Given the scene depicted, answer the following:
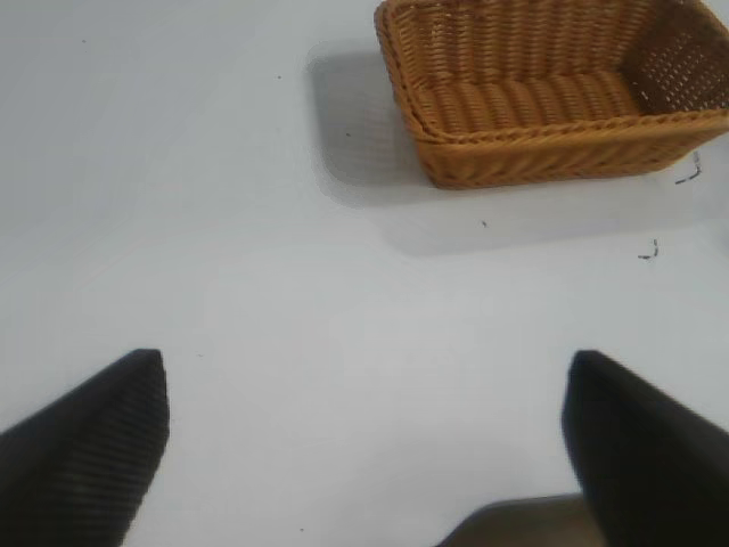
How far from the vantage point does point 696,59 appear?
1.477ft

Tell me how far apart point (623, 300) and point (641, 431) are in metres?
0.321

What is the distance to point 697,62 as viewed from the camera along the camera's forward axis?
1.473ft

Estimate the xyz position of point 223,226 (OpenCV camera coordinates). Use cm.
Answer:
(-10.5, -2.3, 42.0)

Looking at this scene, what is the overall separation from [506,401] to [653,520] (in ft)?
0.862

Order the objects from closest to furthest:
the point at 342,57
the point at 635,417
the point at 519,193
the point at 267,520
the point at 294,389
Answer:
1. the point at 635,417
2. the point at 267,520
3. the point at 294,389
4. the point at 519,193
5. the point at 342,57

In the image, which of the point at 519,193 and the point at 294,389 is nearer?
the point at 294,389

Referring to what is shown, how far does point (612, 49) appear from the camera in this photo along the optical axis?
1.676 ft

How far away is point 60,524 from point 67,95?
491 mm

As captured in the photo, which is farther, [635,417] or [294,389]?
[294,389]

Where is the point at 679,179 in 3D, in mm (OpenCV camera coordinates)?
(236, -61, 455)

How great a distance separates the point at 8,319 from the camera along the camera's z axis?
0.375 meters

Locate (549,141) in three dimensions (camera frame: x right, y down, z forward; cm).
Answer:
(11.1, -7.3, 36.9)

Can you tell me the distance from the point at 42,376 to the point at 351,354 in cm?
18.4

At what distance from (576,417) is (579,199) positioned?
0.350 metres

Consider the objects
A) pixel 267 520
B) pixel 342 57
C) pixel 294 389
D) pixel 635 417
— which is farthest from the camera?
pixel 342 57

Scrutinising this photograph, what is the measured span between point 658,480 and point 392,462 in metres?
0.251

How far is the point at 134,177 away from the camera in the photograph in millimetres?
445

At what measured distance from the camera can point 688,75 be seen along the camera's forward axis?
45.6cm

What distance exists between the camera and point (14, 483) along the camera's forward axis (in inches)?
2.89

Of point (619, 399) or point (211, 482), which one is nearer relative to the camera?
point (619, 399)

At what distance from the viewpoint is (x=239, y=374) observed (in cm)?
35.5

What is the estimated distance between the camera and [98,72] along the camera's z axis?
0.511 m
